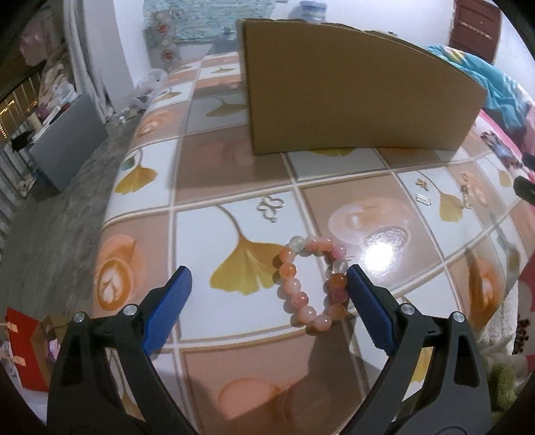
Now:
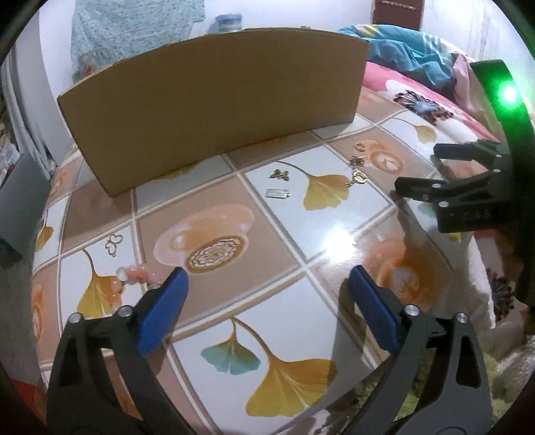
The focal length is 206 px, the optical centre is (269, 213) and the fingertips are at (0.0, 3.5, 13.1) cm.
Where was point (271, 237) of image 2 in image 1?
[424, 235]
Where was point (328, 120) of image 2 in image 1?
[445, 145]
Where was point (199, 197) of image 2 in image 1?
[365, 184]
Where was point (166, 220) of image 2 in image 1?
[336, 196]
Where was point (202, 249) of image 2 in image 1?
[377, 233]
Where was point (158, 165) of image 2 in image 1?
[318, 138]
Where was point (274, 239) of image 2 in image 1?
[426, 237]
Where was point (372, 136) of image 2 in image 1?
[471, 169]
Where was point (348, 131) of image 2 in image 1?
[456, 159]
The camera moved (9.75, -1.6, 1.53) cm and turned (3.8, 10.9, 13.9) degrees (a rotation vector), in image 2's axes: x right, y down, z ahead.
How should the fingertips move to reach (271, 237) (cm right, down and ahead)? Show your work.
In image 1: (424, 235)
Lens distortion: too large to triangulate
Estimated depth: about 13.4 cm
Right of the camera = (x - centre x) * depth / focal length = (271 - 269) * 13.4 / 206 = 0.1 cm
Down from the camera = (y - centre y) * depth / focal length = (237 - 213) * 13.4 / 206 = 1.6 cm
Offset = (right, down, depth) - fingertips = (0.1, 1.6, 13.4) - (0.0, 3.5, 13.1) = (0.1, -1.9, 0.3) cm
If I closed now, would that point be between the fingertips? maybe
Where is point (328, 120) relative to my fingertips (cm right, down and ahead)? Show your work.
In image 1: (445, 145)
Lens distortion: too large to triangulate
Estimated depth: about 21.6 cm
Right of the camera: about 6.9 cm
Down from the camera: about -10.8 cm
Offset = (right, down, depth) - fingertips = (6.9, -10.8, 21.6) - (0.0, 3.5, 13.1) = (6.9, -14.3, 8.5) cm
If I closed now, would that point be between the fingertips? no
